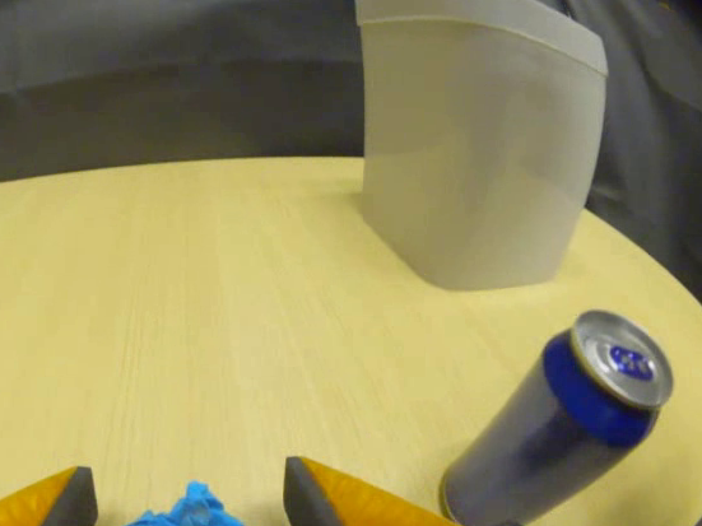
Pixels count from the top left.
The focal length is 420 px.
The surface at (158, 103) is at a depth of 59.1 centimeters.
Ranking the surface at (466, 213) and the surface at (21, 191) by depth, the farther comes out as the surface at (21, 191).
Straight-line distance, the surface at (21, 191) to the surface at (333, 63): 60.3 centimeters.
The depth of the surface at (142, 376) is 22.0 centimeters.
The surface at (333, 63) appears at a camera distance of 67.2 centimeters.
